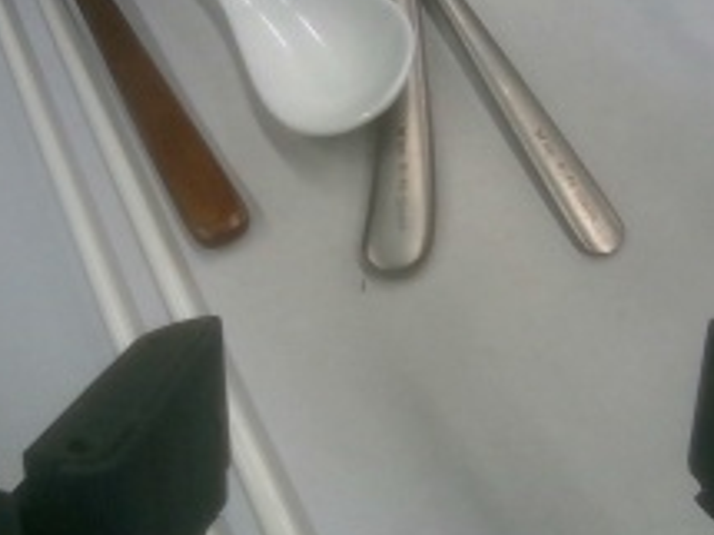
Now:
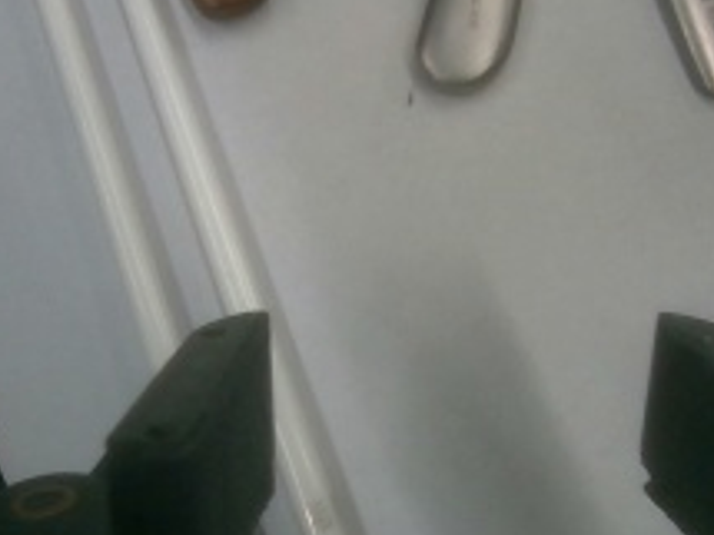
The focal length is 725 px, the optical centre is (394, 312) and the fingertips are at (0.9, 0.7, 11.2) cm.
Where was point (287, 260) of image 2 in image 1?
[279, 418]
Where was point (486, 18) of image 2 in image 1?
[412, 220]
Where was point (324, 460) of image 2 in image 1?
out of view
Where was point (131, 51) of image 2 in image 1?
[149, 278]
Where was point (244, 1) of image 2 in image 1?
[231, 232]
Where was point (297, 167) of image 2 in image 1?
[281, 348]
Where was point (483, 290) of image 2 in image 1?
[438, 424]
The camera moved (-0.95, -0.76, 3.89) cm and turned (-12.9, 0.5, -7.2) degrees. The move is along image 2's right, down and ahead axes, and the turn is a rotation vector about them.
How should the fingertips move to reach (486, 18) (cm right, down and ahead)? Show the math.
In image 1: (412, 220)
Lens distortion: small
Corrected for the turn = (412, 220) rotated by (12.9, -0.5, 7.2) degrees = (429, 50)
Shift in x = 429 - 486 = -57 px
Pixels from centre = 429 - 394 = 35 px
Depth = (focal length · move right - pixels from centre · move ahead) / shift = (725 · (-0.95) - 35 · 3.89) / (-57) = (-688.75 - 136.15) / (-57) = -824.9 / (-57) = 14.5 cm
Right of the camera = (x - centre x) · depth / focal length = (486 - 394) · 14.5 / 725 = 1.8 cm
Down from the camera = (y - centre y) · depth / focal length = (18 - 312) · 14.5 / 725 = -5.9 cm
From the fingertips = (right, down, depth) - fingertips = (1.8, -5.9, 14.5) - (0.9, 0.7, 11.2) = (0.9, -6.6, 3.3) cm
Between the fingers? no
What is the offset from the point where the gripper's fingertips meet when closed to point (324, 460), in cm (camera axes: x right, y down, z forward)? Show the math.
In image 1: out of view, so can't triangulate
Estimated depth ≈ 14.0 cm
Right of the camera = (x - centre x) · depth / focal length = (324 - 394) · 14.0 / 725 = -1.4 cm
Down from the camera = (y - centre y) · depth / focal length = (460 - 312) · 14.0 / 725 = 2.9 cm
From the fingertips = (right, down, depth) - fingertips = (-1.4, 2.9, 14.0) - (0.9, 0.7, 11.2) = (-2.3, 2.2, 2.8) cm
Between the fingers? no
